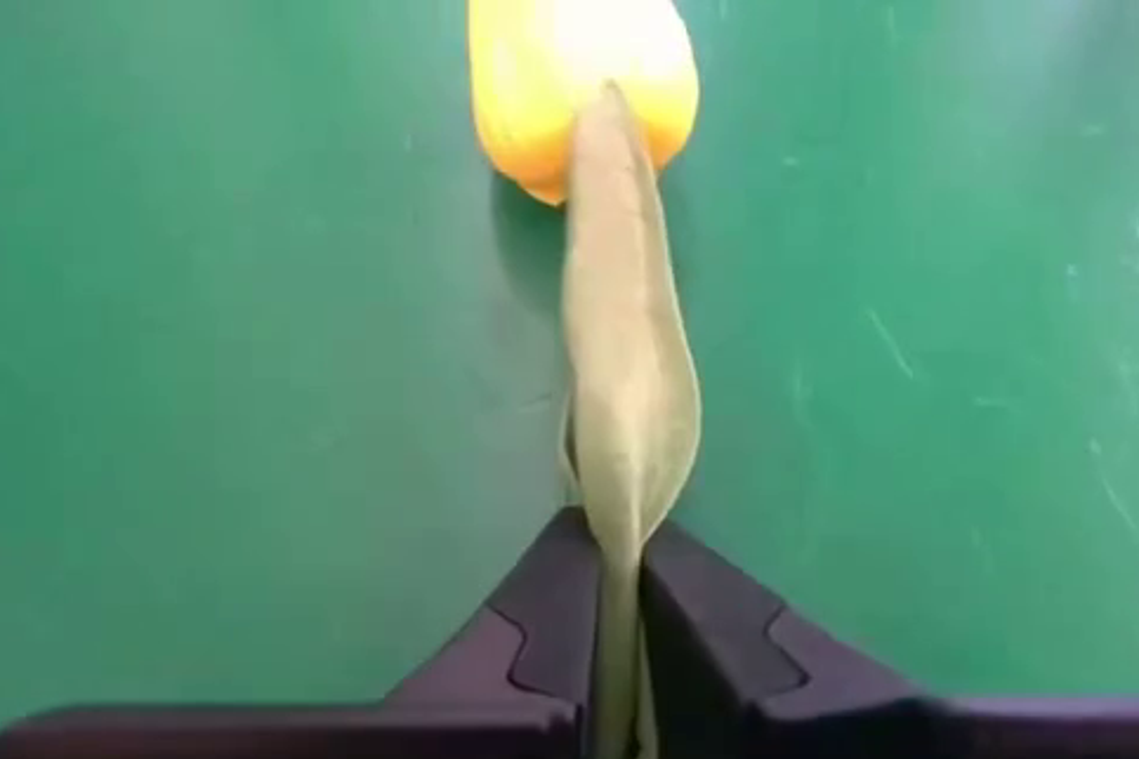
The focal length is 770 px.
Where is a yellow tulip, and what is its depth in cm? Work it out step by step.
Pixel: (550, 45)
Opposite edges: (472, 102), (696, 102)
Apparent size = 696 − 472 = 224 px
True size ≈ 3.1 cm
Depth = focal length × true size ÷ apparent size = 770 × 3.1 ÷ 224 = 10.7 cm
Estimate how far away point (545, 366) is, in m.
0.12
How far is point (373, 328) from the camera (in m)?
0.12
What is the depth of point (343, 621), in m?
0.11
